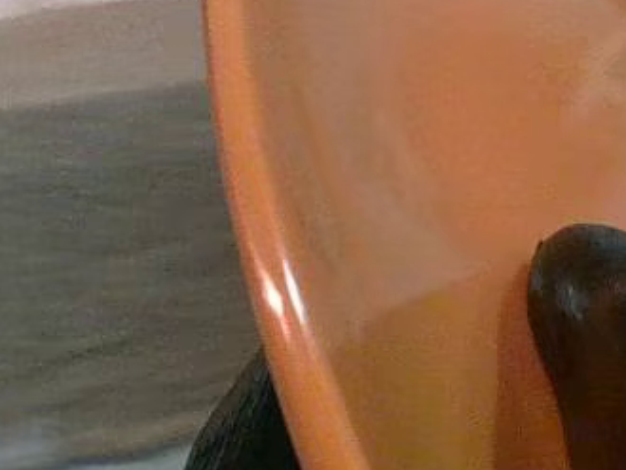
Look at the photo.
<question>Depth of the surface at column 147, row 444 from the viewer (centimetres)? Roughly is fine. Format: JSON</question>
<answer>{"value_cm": 40}</answer>
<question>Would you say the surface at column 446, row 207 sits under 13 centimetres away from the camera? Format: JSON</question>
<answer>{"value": true}</answer>
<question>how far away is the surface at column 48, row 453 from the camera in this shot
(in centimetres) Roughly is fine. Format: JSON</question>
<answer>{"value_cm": 40}</answer>
